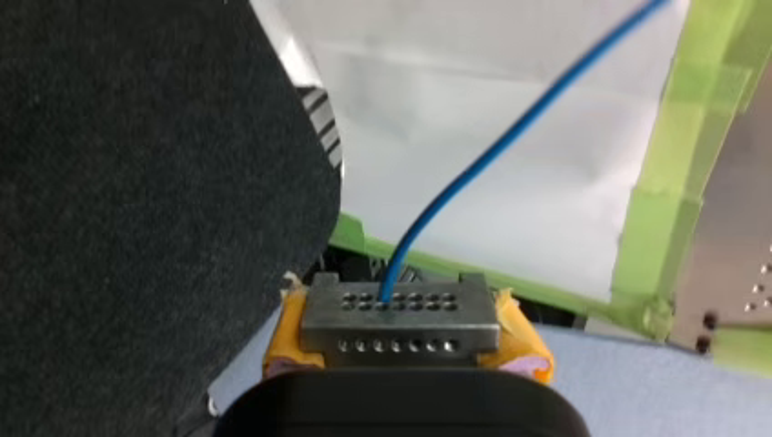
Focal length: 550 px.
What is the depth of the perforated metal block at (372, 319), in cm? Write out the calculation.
Real size ≈ 4.0 cm
Edges: (303, 319), (496, 319)
Size in pixels = 496 - 303 = 193 px
Depth = focal length · real size / size in pixels = 550 · 4.0 / 193 = 11.4 cm
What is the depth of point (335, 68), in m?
0.46
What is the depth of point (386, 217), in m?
0.53
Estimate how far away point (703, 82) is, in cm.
30.4
